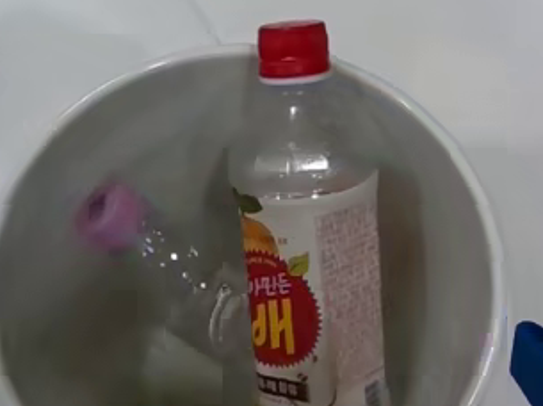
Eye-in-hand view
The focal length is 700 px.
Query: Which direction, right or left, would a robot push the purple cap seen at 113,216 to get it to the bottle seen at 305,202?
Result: Right.
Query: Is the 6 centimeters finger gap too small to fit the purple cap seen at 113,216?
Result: No.
